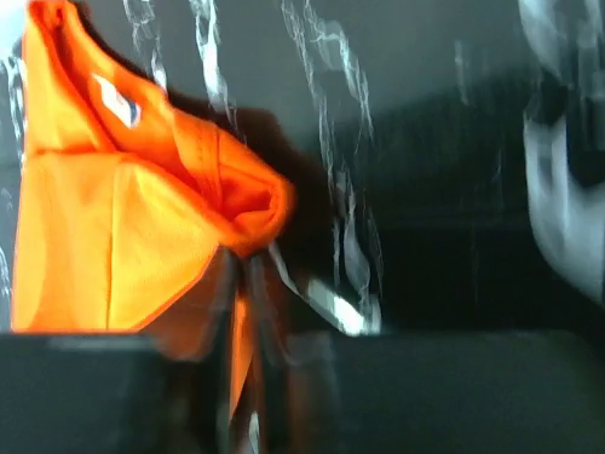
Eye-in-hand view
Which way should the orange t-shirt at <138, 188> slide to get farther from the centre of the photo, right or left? left
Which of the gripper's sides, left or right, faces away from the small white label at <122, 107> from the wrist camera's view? right
